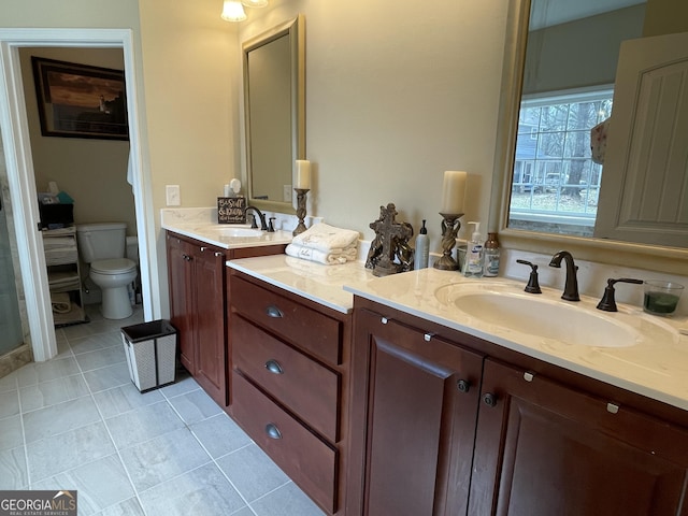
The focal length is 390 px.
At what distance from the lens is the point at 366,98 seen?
1748 millimetres

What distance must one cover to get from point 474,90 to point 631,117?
496mm

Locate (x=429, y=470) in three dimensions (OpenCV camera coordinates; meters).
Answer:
(0.22, 0.55, 1.00)

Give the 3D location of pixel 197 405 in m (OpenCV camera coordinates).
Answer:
(-0.82, 0.82, 2.17)

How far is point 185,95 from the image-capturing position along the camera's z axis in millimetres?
2453

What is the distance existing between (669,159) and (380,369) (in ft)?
3.08

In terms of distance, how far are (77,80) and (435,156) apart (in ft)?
11.3

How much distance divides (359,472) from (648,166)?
47.6 inches

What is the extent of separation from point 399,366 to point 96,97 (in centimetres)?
381

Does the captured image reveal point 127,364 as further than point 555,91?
Yes

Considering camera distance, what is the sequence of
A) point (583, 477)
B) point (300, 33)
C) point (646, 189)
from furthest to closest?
point (300, 33) > point (646, 189) > point (583, 477)

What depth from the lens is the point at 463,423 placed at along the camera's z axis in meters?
0.90

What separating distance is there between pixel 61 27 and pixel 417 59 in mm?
2122

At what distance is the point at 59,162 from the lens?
11.2 feet

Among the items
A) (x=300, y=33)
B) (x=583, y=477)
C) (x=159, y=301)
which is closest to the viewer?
(x=583, y=477)

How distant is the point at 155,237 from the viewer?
8.11ft

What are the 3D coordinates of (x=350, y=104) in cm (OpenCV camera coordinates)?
(3, -72, 182)

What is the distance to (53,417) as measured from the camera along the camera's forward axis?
2.03 metres

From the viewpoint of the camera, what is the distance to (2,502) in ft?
4.87

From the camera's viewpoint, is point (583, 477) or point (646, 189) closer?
point (583, 477)

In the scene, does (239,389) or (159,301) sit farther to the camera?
(159,301)

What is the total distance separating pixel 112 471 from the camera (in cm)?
167

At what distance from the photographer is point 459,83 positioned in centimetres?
141
